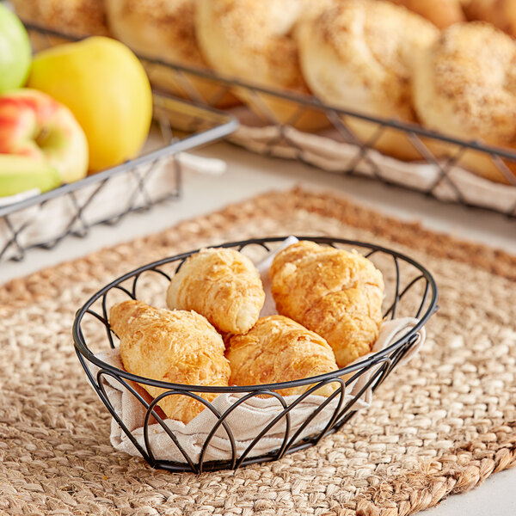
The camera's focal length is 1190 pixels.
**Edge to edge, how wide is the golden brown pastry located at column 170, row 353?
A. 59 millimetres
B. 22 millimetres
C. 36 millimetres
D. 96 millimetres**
A.

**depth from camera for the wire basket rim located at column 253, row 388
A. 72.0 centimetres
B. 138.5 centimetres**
A.

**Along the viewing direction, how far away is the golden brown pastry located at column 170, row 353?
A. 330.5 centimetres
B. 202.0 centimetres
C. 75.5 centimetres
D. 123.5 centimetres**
C.

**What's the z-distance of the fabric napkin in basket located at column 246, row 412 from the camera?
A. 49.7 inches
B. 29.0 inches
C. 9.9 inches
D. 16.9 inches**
B.

